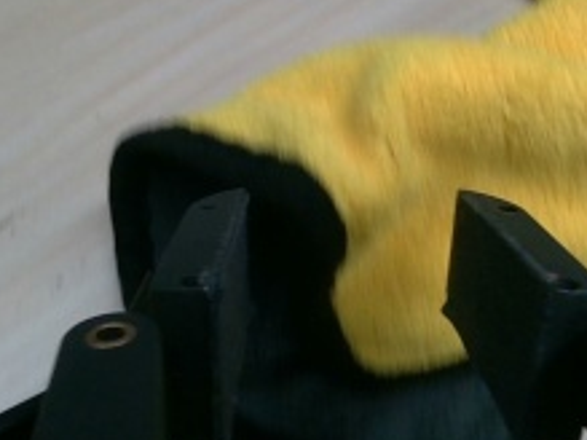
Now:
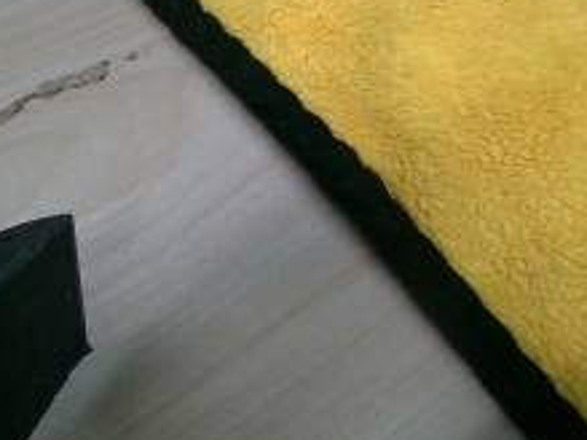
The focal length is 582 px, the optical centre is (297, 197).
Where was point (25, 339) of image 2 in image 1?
on the gripper
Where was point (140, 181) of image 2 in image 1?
out of view
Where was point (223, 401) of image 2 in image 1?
out of view
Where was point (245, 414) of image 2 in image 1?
out of view
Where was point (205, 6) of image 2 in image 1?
hidden
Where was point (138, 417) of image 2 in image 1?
out of view
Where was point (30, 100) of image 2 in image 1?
out of view
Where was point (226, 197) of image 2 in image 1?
out of view
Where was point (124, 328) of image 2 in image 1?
out of view
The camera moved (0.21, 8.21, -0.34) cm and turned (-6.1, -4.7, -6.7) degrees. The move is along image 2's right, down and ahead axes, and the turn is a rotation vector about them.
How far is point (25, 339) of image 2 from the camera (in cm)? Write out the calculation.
Same point in image 1: it moves with the camera, so can't triangulate
Depth by eye ~ 7.3 cm
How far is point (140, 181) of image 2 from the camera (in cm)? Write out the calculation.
Same point in image 1: out of view, so can't triangulate
Depth by eye ~ 12.3 cm
